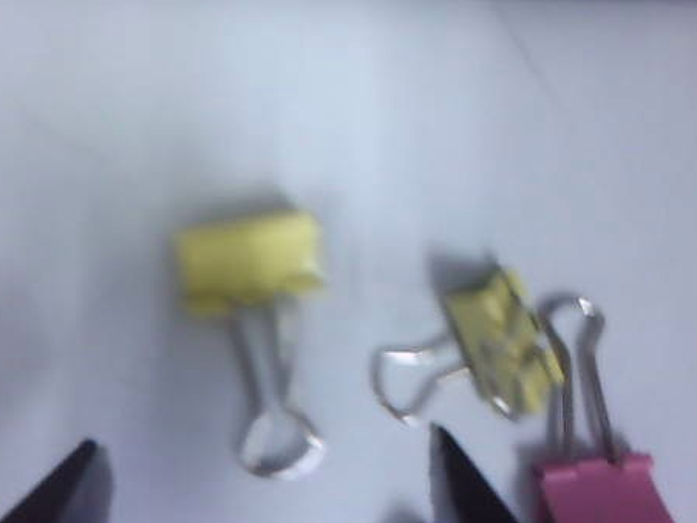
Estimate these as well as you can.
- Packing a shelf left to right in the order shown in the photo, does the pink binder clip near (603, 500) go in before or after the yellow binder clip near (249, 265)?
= after
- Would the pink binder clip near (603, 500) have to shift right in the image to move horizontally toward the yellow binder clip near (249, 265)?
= no
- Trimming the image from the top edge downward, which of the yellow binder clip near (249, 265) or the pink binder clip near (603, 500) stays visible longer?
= the pink binder clip
